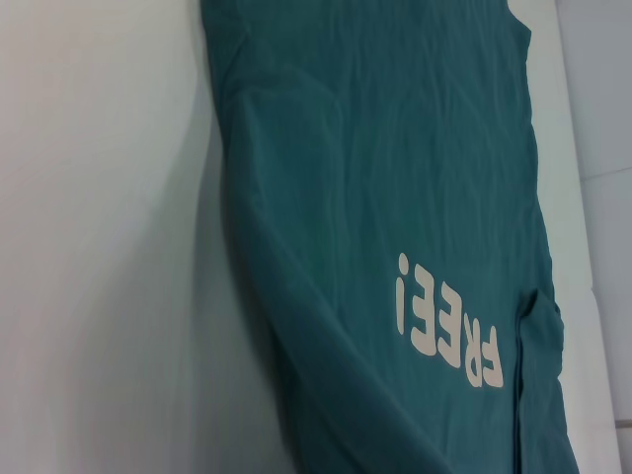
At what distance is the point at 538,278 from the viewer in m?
0.596

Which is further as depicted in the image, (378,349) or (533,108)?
(533,108)

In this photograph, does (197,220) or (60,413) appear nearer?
(60,413)

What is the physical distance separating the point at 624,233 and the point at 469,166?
1.716ft

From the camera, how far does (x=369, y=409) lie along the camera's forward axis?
223mm

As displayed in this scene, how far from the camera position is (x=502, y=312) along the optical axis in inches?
19.57

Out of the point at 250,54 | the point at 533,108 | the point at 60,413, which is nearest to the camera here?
the point at 60,413

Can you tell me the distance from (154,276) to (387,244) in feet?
0.573

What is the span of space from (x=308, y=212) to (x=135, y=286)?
100 mm

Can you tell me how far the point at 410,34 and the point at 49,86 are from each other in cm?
32.3

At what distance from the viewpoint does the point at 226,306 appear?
0.744 ft

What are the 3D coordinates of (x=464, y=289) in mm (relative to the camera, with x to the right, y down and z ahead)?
(112, 35, 435)

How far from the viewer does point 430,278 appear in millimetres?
388

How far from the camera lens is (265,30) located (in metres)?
0.278

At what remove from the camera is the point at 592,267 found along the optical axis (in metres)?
0.910

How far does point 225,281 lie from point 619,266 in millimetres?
819

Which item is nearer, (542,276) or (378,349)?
(378,349)

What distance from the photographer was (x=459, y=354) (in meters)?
0.406

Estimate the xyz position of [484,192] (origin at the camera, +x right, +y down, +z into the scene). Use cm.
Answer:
(15.0, -4.2, 51.9)

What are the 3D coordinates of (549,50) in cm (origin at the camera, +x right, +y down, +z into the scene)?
(37.7, -29.9, 95.4)

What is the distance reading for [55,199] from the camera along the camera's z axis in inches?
6.91

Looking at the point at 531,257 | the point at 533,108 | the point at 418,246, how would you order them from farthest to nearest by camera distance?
the point at 533,108 → the point at 531,257 → the point at 418,246

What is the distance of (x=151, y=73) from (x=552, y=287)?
512mm
